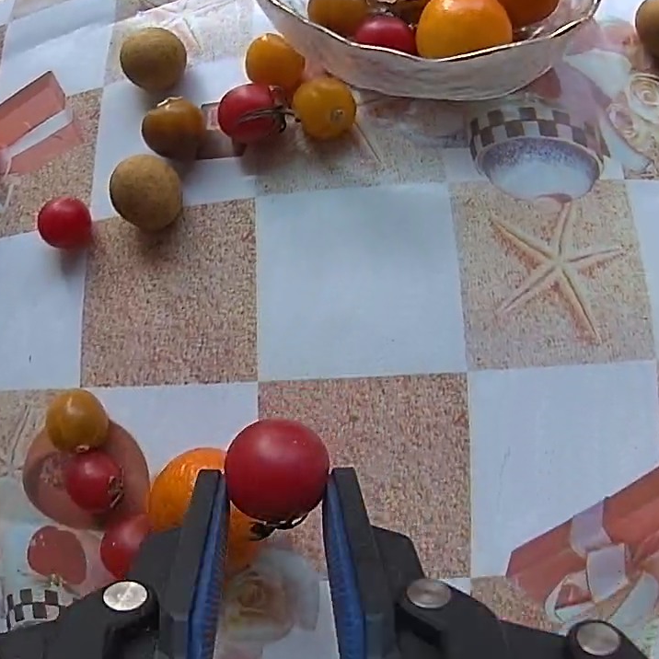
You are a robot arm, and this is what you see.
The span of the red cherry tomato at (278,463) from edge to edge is 2.1 centimeters.
